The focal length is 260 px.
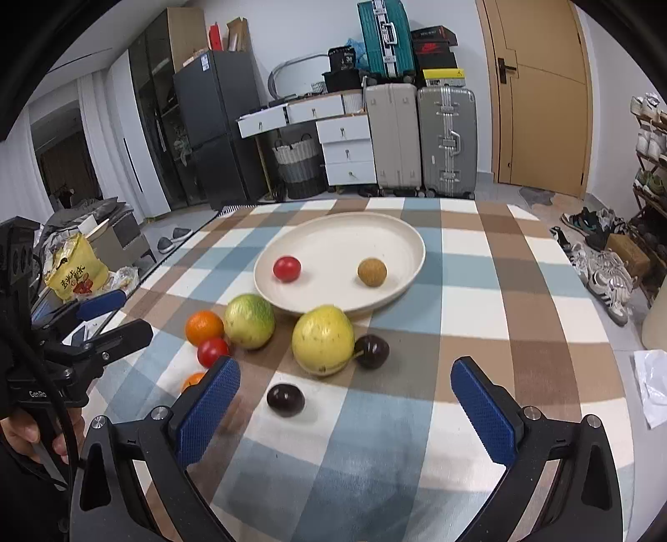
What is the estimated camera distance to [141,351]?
264 millimetres

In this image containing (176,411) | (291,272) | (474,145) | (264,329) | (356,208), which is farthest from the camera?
(474,145)

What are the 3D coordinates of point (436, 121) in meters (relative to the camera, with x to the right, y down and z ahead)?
(0.566, -1.044, 1.282)

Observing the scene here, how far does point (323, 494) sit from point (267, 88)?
262.2cm

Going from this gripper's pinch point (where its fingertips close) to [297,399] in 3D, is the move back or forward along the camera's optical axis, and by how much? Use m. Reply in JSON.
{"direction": "forward", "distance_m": 0.055}

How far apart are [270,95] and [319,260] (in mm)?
2350

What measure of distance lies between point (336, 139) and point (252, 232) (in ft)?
4.832

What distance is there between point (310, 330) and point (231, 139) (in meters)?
2.173

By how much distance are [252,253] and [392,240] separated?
22.9 cm

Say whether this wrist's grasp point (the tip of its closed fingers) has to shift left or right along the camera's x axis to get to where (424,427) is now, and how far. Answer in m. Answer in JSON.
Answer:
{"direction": "right", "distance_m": 0.058}

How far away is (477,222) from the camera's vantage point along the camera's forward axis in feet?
1.238

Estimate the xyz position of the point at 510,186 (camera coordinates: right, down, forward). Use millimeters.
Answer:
(1427, -880, 1755)

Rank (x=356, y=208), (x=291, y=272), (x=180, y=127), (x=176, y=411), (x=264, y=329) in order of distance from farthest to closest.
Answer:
(x=180, y=127) → (x=356, y=208) → (x=291, y=272) → (x=264, y=329) → (x=176, y=411)

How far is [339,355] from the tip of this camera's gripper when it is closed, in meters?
0.065

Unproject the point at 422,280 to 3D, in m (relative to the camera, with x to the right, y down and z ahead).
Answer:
(0.089, -0.008, 0.291)

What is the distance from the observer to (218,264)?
1.315ft

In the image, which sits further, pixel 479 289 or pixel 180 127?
pixel 180 127

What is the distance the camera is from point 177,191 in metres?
2.431

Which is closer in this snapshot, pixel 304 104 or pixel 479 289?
pixel 479 289

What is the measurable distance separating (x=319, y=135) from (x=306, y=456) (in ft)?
6.230

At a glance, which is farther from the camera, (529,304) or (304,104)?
(304,104)

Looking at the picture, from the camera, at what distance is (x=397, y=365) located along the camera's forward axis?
0.700ft

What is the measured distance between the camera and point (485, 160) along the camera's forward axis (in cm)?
175.6

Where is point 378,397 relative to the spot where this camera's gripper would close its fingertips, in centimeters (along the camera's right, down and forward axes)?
(2.5, 5.3, 6.4)

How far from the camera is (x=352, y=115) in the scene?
4.732ft

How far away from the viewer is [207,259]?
0.419 m

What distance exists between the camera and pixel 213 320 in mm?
247
